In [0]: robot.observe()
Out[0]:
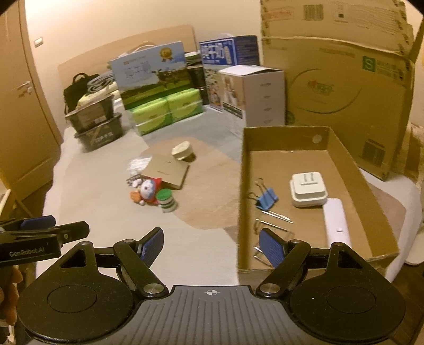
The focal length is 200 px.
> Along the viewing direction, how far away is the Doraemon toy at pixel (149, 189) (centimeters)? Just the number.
36.0
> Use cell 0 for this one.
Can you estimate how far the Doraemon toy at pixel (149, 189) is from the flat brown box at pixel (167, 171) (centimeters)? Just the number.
7.4
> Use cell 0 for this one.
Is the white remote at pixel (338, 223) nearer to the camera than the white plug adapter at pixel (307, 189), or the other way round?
white remote
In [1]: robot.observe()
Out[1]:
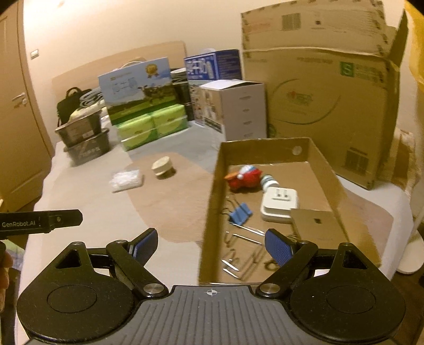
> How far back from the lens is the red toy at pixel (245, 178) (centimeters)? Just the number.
36.7
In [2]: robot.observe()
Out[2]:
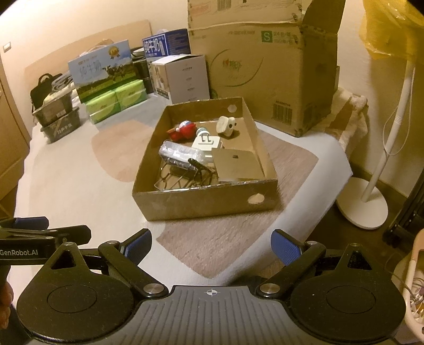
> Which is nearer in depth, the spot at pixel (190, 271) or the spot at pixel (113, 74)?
spot at pixel (190, 271)
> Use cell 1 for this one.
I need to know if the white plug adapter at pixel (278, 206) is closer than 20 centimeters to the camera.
no
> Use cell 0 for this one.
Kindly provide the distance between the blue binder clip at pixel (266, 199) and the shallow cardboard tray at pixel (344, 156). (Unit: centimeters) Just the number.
18.8
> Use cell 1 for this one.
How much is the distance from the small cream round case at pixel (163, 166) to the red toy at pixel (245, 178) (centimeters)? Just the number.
20.0
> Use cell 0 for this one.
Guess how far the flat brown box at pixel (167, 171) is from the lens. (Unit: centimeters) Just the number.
41.9
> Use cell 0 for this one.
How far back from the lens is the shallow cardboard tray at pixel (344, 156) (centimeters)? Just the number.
32.5
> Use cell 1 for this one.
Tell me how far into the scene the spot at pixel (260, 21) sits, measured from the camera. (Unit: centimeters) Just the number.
36.2
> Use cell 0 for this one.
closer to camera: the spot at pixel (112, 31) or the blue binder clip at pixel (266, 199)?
blue binder clip at pixel (266, 199)
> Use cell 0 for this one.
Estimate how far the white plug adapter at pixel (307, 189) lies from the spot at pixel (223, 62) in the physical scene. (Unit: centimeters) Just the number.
47.4
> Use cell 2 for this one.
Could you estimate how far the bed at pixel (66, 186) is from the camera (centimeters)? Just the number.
41.0
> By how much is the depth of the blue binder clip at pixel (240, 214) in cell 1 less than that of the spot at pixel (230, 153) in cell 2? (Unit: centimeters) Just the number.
4.9
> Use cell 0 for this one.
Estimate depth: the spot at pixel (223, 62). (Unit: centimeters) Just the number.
54.0
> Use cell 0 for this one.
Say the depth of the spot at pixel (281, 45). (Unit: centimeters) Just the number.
38.7
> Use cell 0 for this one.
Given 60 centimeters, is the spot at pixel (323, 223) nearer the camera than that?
yes
